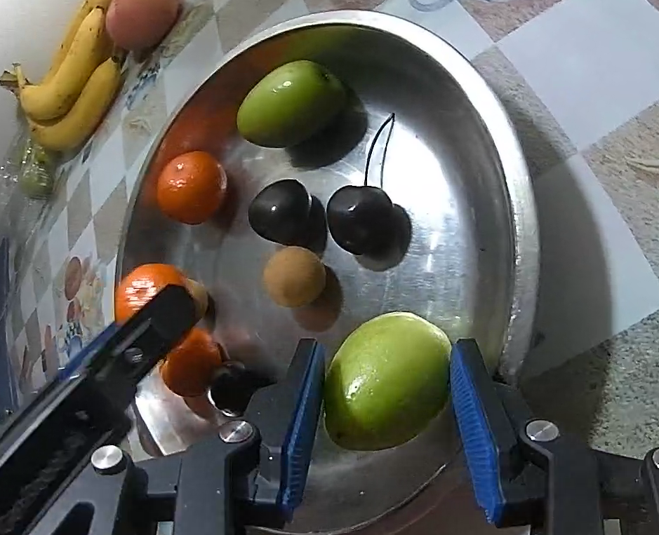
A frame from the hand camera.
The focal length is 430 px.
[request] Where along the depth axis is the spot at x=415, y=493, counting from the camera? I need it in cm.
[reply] It's about 11.9cm away.
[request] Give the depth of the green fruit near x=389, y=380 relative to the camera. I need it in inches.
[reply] Somewhere near 4.2in.
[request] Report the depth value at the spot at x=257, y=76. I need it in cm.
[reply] I'd say 20.8cm.
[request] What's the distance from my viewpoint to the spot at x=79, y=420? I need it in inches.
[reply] I'd say 3.4in.
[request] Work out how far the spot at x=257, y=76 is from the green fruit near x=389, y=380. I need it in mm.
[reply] That's roughly 172mm.
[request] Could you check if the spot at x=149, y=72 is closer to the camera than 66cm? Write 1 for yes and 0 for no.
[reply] 1
